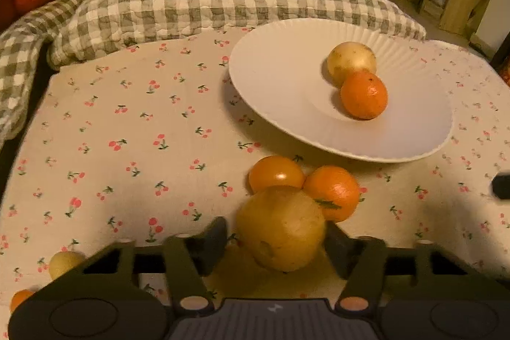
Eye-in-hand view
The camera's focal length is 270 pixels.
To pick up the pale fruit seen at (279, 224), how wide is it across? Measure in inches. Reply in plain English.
The pale fruit seen at (279, 224) is roughly 1.7 in across.
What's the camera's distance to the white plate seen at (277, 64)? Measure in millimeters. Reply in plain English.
Relative to the camera, the white plate seen at (277, 64) sits at a depth of 249 mm.
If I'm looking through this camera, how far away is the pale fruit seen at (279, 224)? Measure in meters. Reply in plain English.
The camera sees the pale fruit seen at (279, 224) at a depth of 0.126 m.
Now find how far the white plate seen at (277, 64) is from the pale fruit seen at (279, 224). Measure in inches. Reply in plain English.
In the real scene, the pale fruit seen at (279, 224) and the white plate seen at (277, 64) are separated by 6.9 in, point to point.
